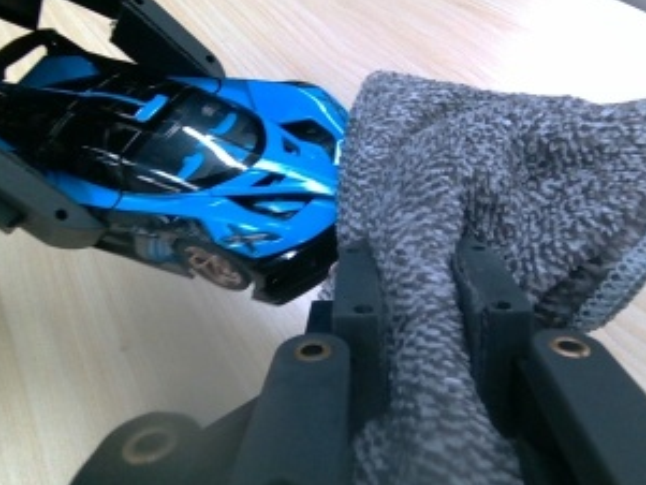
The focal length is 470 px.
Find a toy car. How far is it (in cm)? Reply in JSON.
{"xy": [192, 157], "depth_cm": 13.1}
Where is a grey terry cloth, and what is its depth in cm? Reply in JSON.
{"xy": [546, 174], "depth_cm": 12.2}
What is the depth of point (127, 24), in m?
0.154
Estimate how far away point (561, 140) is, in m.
0.120
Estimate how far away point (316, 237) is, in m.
0.112
